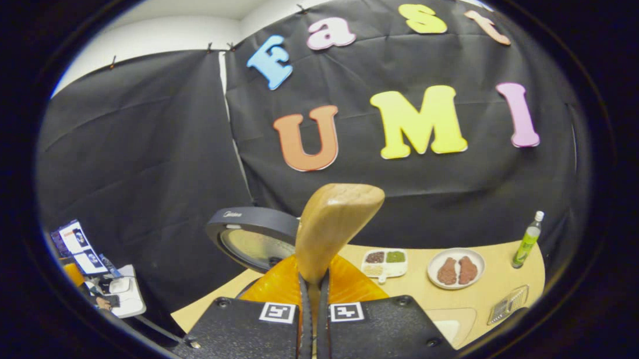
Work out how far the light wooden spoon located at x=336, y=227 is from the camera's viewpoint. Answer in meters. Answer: 0.085 m
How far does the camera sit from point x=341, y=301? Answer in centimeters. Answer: 7.5 cm
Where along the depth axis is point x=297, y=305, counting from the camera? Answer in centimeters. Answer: 6.6 cm
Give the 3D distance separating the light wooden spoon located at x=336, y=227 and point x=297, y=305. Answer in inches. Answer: 1.8 in
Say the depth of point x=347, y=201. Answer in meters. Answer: 0.081 m
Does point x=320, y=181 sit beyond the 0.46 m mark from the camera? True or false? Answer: True
